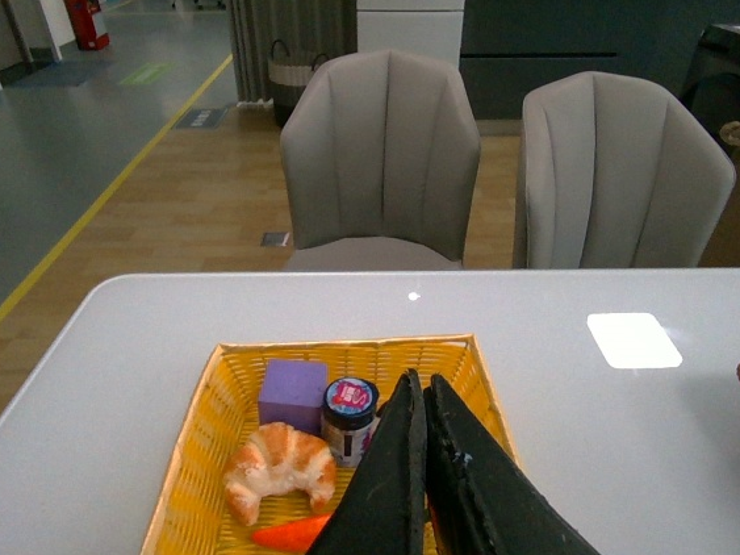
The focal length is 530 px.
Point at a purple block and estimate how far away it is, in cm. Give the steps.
Position in the image: (295, 384)
Opposite edges: (288, 423), (297, 360)
Size in pixels = √((297 - 288)² + (423 - 360)²) = 64 px
Real size ≈ 6.2 cm
Depth = focal length · real size / size in pixels = 530 · 6.2 / 64 = 51.3 cm
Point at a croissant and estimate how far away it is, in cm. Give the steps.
Position in the image: (283, 458)
Opposite edges: (223, 481), (333, 459)
Size in pixels = √((333 - 223)² + (481 - 459)²) = 112 px
Real size ≈ 9.2 cm
Depth = focal length · real size / size in pixels = 530 · 9.2 / 112 = 43.5 cm
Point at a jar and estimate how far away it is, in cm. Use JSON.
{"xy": [350, 399], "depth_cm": 44.8}
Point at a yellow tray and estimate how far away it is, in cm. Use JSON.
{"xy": [197, 546], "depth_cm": 40.1}
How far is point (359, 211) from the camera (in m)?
1.296
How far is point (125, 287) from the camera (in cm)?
76.4
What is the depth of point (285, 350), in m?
0.540
